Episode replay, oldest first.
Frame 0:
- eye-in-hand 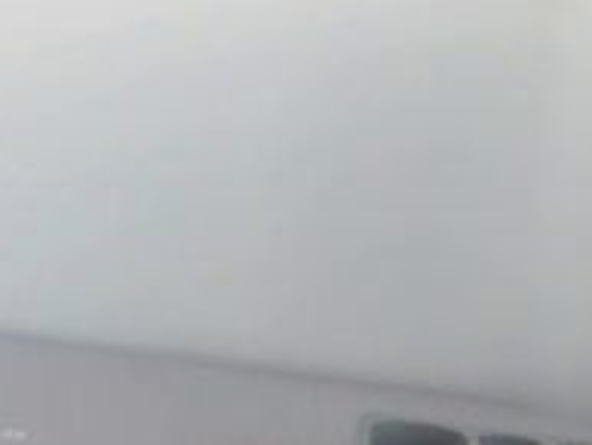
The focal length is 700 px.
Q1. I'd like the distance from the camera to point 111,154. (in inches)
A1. 31.6 inches

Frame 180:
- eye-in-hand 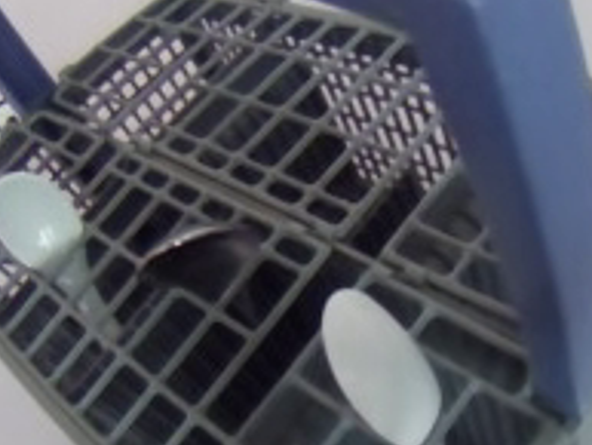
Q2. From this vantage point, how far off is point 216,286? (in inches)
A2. 6.6 inches

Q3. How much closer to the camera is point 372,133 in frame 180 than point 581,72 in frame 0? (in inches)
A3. 23.0 inches

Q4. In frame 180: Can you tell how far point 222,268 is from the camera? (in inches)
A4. 6.6 inches

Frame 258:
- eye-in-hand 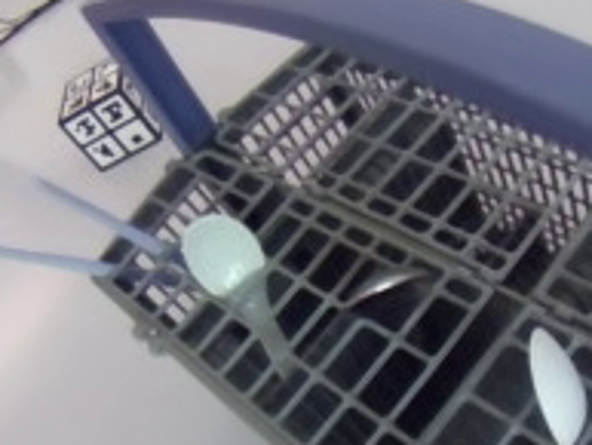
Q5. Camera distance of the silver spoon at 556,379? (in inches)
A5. 6.2 inches

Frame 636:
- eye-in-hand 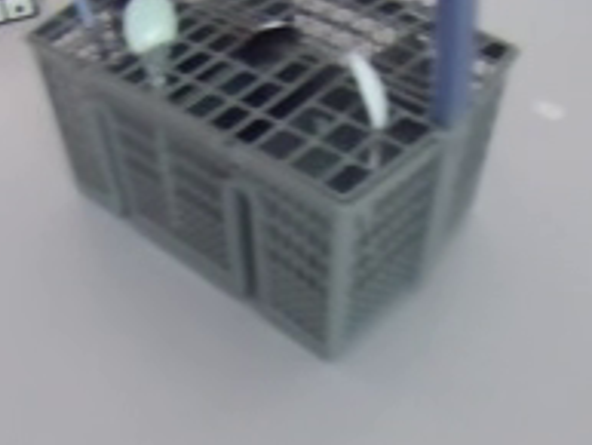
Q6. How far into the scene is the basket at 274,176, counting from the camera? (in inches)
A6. 10.6 inches

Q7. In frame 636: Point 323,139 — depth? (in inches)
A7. 11.2 inches

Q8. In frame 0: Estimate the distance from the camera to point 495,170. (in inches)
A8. 30.9 inches

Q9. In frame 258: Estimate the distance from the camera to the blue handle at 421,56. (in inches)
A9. 4.9 inches

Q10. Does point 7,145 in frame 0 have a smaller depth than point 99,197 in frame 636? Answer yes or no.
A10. no

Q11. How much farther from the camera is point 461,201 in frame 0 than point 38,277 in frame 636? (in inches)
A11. 15.7 inches

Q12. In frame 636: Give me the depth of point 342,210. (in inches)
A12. 10.2 inches

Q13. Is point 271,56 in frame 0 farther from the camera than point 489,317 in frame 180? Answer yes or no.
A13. yes

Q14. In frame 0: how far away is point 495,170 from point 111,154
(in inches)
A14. 17.5 inches

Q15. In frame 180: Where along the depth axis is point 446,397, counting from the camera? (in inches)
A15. 5.1 inches

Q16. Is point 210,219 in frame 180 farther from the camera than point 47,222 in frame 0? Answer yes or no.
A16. no

